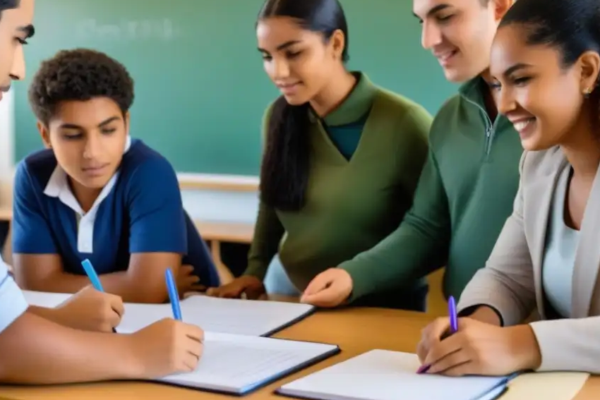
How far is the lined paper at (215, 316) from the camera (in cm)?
152.9
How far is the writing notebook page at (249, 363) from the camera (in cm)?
122.9
